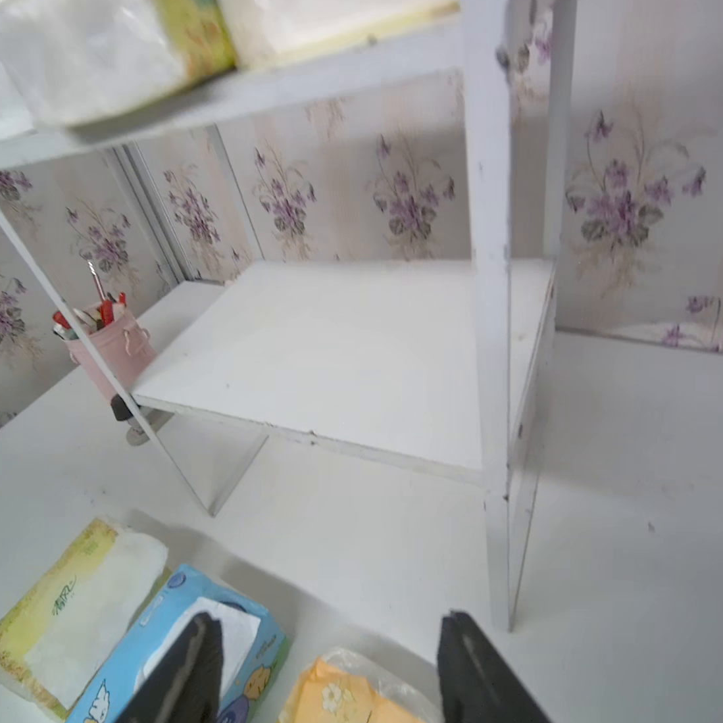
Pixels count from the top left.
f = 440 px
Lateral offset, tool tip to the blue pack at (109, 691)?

Left: 14.6 centimetres

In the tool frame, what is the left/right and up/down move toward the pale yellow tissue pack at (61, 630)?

Left: 21.2 centimetres, down: 23.7 centimetres

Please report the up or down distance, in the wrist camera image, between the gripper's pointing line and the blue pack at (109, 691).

Down: 22.1 centimetres

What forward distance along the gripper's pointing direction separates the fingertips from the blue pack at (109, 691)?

11.8 centimetres

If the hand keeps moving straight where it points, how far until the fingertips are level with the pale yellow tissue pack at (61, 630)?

17.1 centimetres

